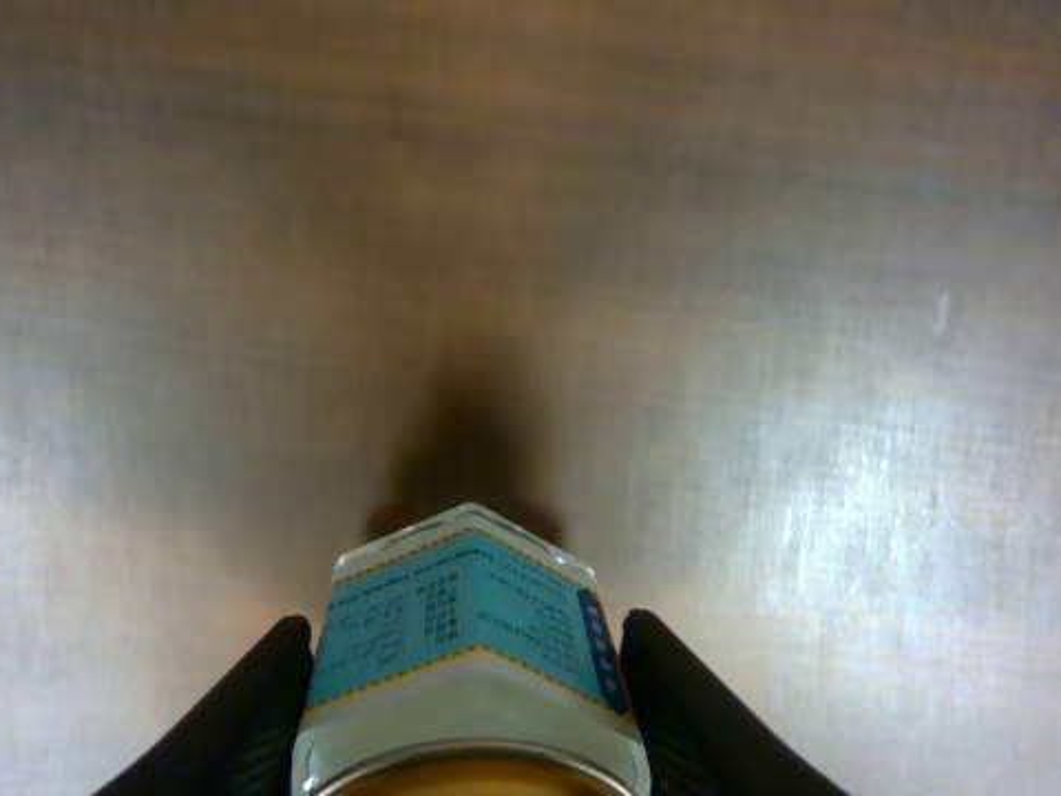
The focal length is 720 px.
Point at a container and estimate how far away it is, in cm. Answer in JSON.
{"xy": [465, 693], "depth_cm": 7.0}
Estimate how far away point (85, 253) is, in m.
0.089
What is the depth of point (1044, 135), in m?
0.085
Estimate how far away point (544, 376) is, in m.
0.099
